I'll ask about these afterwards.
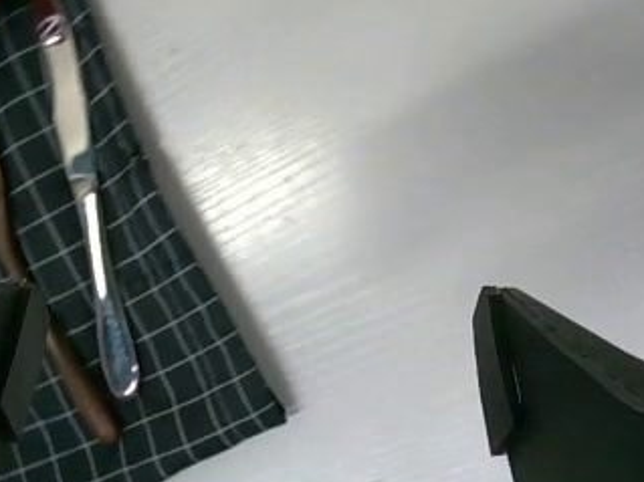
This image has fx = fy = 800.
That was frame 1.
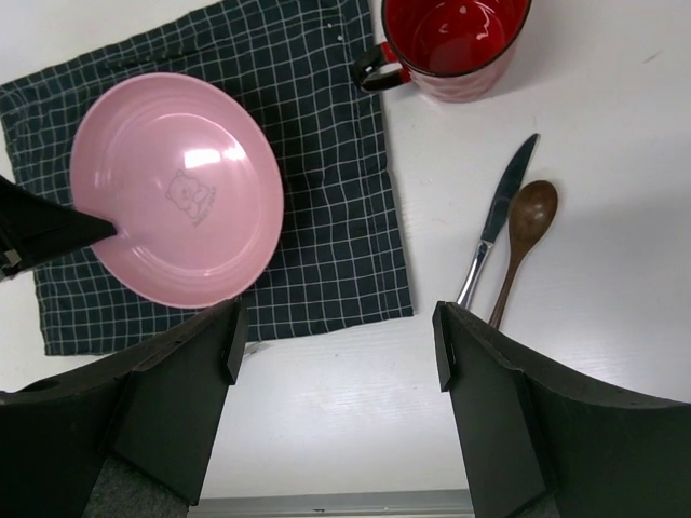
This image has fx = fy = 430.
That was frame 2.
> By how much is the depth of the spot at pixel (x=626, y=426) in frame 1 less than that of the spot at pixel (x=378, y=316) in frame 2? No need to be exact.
0.27 metres
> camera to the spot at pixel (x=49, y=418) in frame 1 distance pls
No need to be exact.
~0.35 metres
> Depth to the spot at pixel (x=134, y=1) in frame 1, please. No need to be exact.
~0.32 metres
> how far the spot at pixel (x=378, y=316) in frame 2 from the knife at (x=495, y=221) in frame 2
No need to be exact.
~0.12 metres
